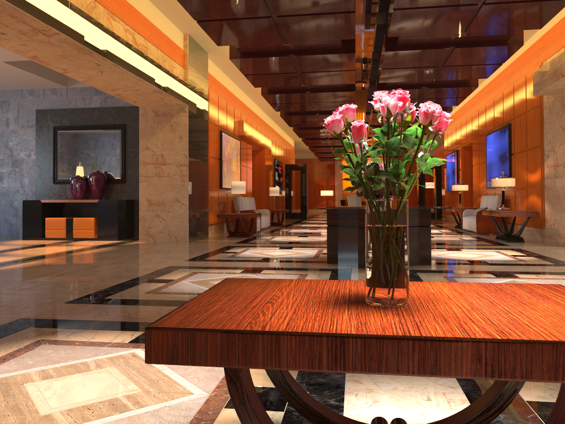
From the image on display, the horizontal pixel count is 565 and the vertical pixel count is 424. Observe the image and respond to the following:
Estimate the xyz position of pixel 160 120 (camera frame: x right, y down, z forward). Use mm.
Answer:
(-2452, -1457, 9853)

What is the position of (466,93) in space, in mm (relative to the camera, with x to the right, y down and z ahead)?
(4248, -2281, 11286)

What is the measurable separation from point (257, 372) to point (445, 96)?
1054 cm

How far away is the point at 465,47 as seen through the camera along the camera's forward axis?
790 cm

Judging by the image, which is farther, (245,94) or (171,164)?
(245,94)

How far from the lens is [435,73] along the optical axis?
9.57 meters

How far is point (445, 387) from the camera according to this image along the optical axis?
2.14 metres

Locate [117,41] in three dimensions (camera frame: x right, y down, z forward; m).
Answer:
(-2.31, -2.11, 6.84)

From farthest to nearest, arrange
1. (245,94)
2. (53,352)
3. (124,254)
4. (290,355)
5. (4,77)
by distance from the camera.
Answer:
(245,94) > (4,77) > (124,254) > (53,352) > (290,355)

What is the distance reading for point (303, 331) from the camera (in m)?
1.07

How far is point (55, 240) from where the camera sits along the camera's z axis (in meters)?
10.3

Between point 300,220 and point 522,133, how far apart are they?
36.6ft

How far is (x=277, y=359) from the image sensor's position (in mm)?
1068

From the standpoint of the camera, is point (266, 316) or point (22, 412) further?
point (22, 412)

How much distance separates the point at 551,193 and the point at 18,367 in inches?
364

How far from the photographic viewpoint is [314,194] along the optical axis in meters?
33.7

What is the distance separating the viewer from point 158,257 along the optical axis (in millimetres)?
7175

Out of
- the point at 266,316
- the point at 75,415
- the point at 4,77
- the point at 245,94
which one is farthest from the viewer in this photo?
the point at 245,94

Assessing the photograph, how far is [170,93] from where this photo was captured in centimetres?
880

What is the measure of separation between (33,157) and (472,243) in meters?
9.82

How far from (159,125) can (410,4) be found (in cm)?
561

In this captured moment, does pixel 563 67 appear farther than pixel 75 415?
Yes

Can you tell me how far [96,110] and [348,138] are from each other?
10.9m
